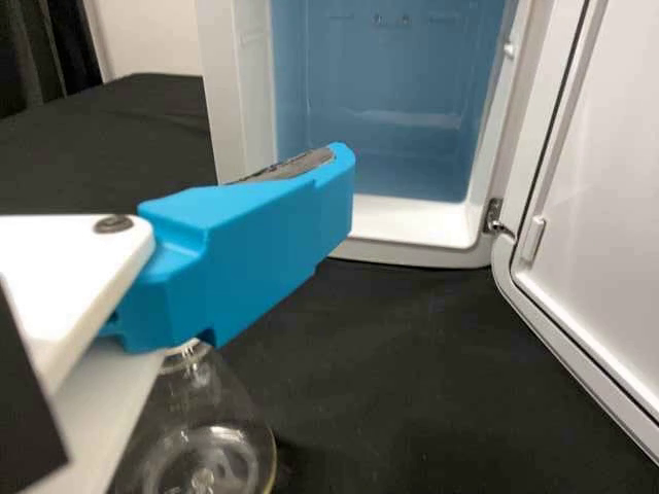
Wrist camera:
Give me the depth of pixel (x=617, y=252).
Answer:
0.270 m
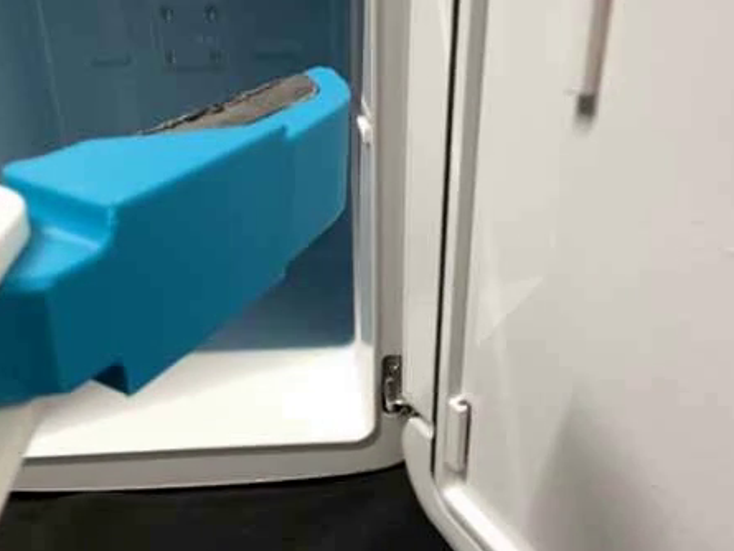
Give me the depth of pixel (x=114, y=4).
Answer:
0.450 m
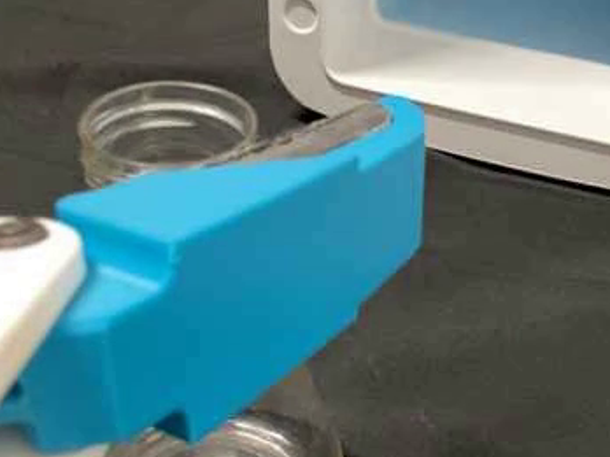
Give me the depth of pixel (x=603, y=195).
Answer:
0.372 m
